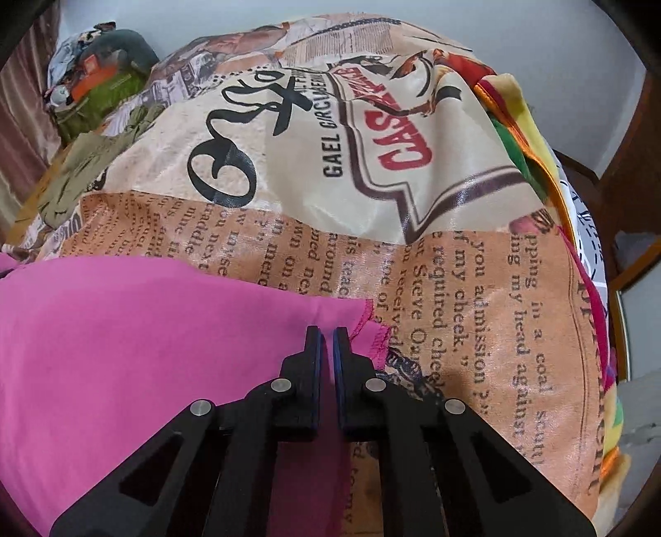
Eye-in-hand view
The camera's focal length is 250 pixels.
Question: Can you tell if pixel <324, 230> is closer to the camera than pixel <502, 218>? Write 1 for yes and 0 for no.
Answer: 0

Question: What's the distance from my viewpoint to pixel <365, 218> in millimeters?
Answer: The depth is 146 mm.

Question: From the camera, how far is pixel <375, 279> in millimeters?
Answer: 140 mm or so.

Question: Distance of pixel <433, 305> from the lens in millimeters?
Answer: 117 mm from the camera.

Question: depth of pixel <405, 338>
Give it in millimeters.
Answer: It's roughly 121 mm from the lens.

